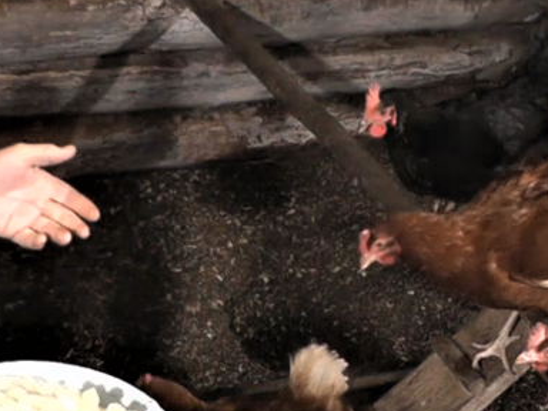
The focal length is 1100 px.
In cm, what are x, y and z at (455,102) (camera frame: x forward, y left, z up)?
(480, -76, 44)

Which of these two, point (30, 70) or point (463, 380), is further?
point (30, 70)

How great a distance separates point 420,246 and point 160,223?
1.88m

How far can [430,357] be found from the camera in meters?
2.87

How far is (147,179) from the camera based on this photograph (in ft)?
17.1

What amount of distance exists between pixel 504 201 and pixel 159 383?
3.78 feet

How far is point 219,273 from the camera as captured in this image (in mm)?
4650

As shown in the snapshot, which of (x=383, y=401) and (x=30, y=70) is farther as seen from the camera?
(x=30, y=70)

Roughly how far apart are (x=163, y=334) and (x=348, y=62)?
6.09 feet

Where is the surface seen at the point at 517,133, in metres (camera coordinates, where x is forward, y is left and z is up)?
(4.63, -0.98, 0.29)

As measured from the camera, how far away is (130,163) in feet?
17.1

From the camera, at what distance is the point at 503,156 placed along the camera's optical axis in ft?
15.3

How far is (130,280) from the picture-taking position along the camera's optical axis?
454cm

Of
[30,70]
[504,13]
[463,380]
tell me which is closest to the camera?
[463,380]

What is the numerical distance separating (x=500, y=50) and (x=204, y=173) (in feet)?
5.43

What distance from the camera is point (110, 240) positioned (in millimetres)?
4739

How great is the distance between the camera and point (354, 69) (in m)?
5.50

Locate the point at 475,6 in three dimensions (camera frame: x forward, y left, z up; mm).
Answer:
(5537, -974, 975)

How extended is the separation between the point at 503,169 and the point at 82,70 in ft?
6.12

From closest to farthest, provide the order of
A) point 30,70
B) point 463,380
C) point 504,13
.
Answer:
point 463,380
point 30,70
point 504,13

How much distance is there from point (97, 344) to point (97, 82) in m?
1.33

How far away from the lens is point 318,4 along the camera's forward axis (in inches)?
203
